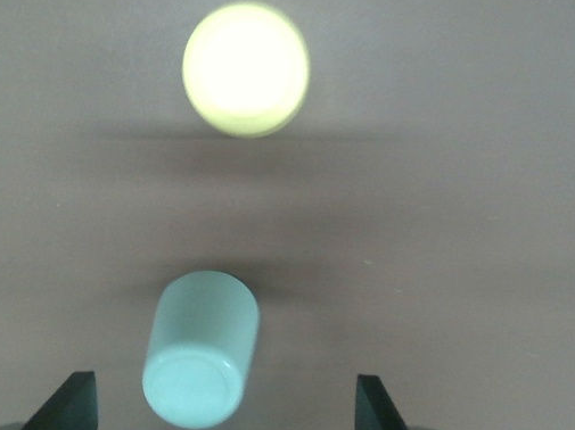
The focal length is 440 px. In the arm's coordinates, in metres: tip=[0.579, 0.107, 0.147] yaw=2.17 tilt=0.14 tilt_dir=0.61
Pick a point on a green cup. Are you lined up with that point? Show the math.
Green cup: pixel (200, 348)
Where the gripper would land: (241, 254)
Gap right in the picture ≈ -0.021 m
Gap up in the picture ≈ -0.028 m
Picture right, in the arm's axes = (cos(yaw), sin(yaw)) = (cos(2.17), sin(2.17)) = (-0.564, 0.826)
Picture up, in the arm's axes = (-sin(yaw), cos(yaw)) = (-0.826, -0.564)
Move = gap right × picture right + gap up × picture up = -0.021 × (-0.564, 0.826) + (-0.028) × (-0.826, -0.564) = (0.035, -0.002) m
Goal = tip + move = (0.579, 0.107) + (0.035, -0.002) = (0.614, 0.105) m
Distance to move = √(0.035² + (-0.002)²) = 0.035 m
Lined up (within 0.02 m)? 0.035 ≥ 0.02, so no
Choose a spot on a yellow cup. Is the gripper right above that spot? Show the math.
Yellow cup: pixel (247, 68)
Where the gripper would land: (241, 254)
Gap right in the picture ≈ 0.007 m
Gap up in the picture ≈ 0.116 m
Picture right, in the arm's axes = (cos(yaw), sin(yaw)) = (cos(2.17), sin(2.17)) = (-0.564, 0.826)
Picture up, in the arm's axes = (-sin(yaw), cos(yaw)) = (-0.826, -0.564)
Move = gap right × picture right + gap up × picture up = 0.007 × (-0.564, 0.826) + 0.116 × (-0.826, -0.564) = (-0.100, -0.060) m
Goal = tip + move = (0.579, 0.107) + (-0.100, -0.060) = (0.479, 0.047) m
Distance to move = √((-0.100)² + (-0.060)²) = 0.117 m
Lined up (within 0.02 m)? 0.117 ≥ 0.02, so no
